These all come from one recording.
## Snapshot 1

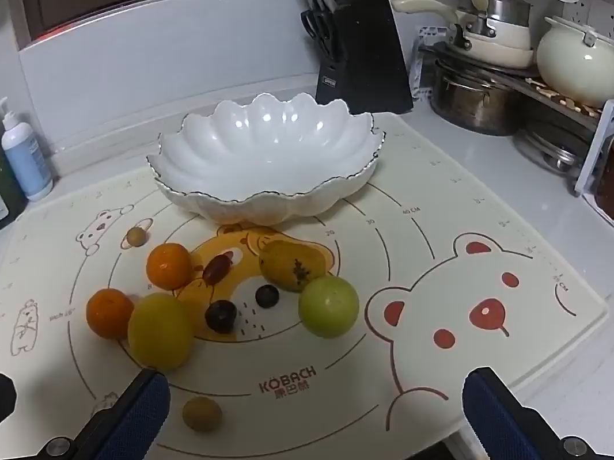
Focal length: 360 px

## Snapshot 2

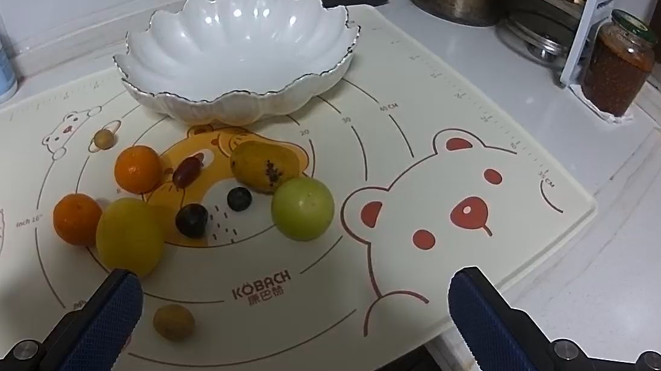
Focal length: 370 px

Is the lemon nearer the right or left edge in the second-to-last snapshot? left
